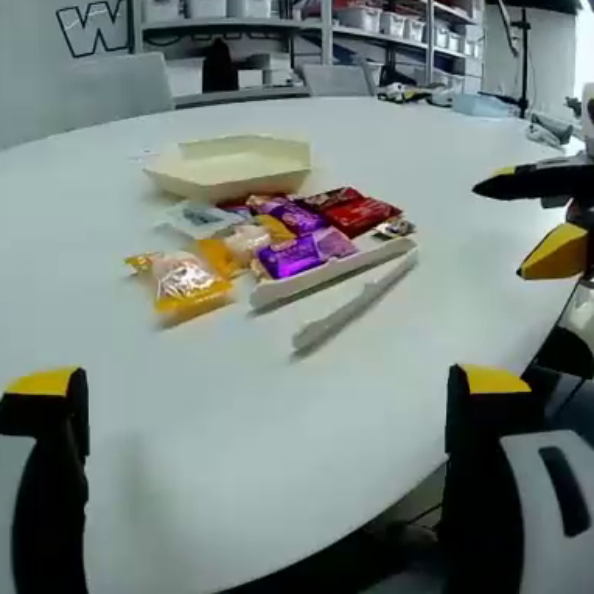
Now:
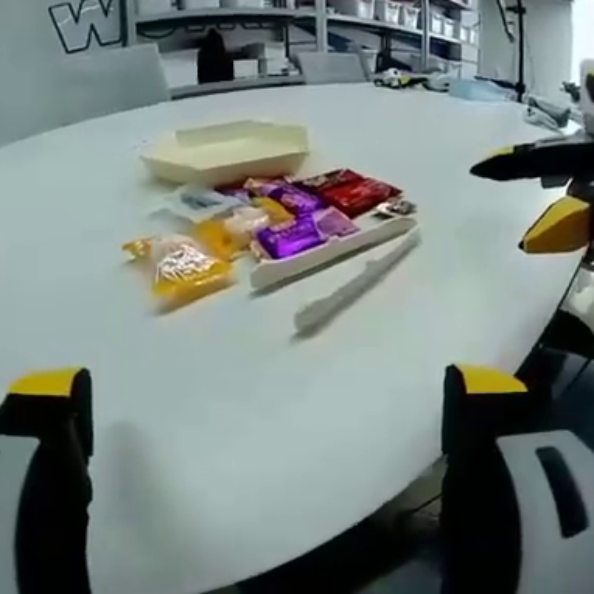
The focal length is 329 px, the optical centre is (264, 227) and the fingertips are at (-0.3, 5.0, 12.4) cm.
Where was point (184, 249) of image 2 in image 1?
[186, 266]
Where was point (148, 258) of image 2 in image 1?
[150, 274]
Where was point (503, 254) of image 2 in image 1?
[501, 275]
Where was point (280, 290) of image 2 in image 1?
[279, 309]
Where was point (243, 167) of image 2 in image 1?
[246, 184]
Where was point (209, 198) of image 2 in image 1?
[211, 214]
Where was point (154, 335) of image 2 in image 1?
[156, 349]
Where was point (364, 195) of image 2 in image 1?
[364, 215]
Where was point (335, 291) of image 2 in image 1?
[332, 312]
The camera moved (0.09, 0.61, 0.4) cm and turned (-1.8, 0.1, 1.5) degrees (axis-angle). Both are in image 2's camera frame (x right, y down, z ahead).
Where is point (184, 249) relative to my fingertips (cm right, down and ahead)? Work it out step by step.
Same point in image 1: (186, 266)
Lens distortion: small
With the camera's turn undone = (186, 266) rotated by (1.8, -0.1, -1.5) degrees = (187, 258)
Parallax in y = 258 - 249 = 9 px, too small to triangulate
Depth by eye: about 21.5 cm
Right of the camera: about -5.4 cm
Down from the camera: about 1.5 cm
From the fingertips = (right, down, depth) - fingertips = (-5.4, 1.5, 21.5) - (-0.3, 5.0, 12.4) = (-5.1, -3.5, 9.1) cm
Between the fingers? no
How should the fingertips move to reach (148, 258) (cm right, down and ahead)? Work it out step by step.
Same point in image 1: (150, 274)
Lens distortion: small
With the camera's turn undone = (150, 274) rotated by (1.8, -0.1, -1.5) degrees = (151, 266)
Parallax in y = 266 - 258 = 8 px, too small to triangulate
Depth by eye: about 21.6 cm
Right of the camera: about -8.0 cm
Down from the camera: about 2.2 cm
From the fingertips = (right, down, depth) - fingertips = (-8.0, 2.2, 21.6) - (-0.3, 5.0, 12.4) = (-7.7, -2.8, 9.2) cm
Between the fingers? no
